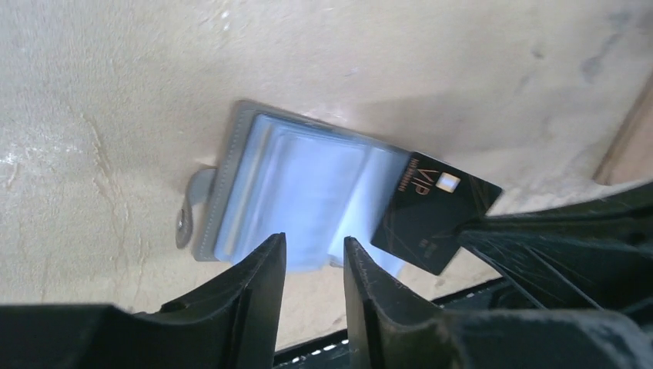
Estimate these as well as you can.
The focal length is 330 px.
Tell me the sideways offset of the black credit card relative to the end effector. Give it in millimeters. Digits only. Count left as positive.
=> -75
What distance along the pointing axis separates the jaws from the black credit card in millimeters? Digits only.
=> 49
